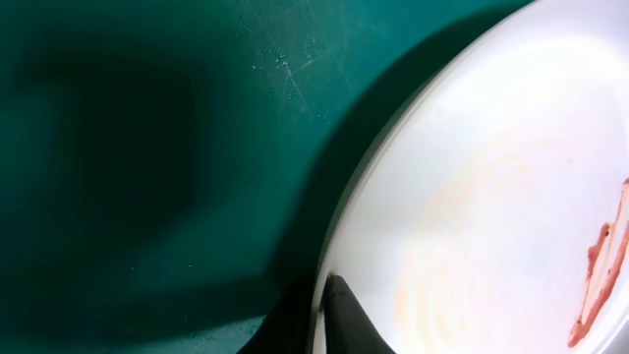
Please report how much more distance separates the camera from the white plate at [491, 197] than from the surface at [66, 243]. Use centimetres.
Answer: 3 centimetres
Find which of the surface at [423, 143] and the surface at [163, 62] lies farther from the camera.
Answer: The surface at [423, 143]
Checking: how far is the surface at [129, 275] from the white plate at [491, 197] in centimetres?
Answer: 11 centimetres
